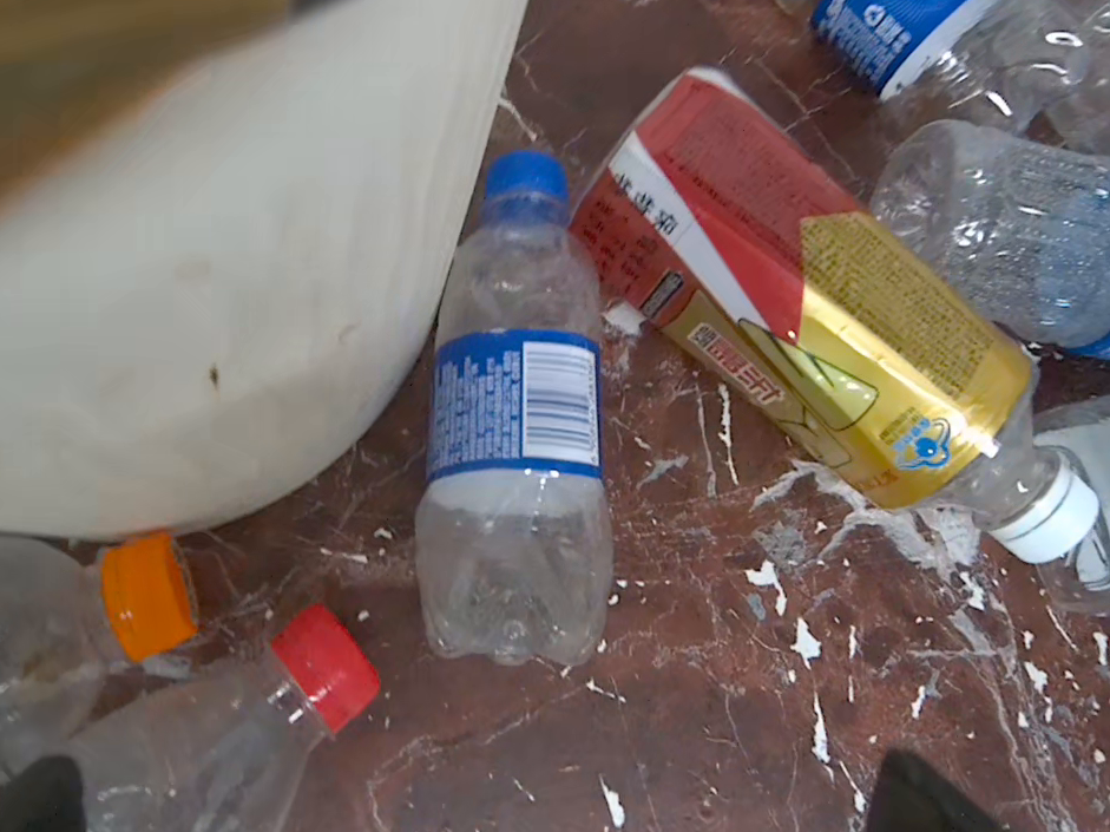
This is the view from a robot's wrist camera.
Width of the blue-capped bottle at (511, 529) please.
51 mm
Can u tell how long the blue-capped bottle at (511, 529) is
156 mm
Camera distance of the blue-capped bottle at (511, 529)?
220 mm
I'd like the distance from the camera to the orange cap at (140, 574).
218 mm
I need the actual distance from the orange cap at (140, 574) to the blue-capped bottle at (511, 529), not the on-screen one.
103 mm
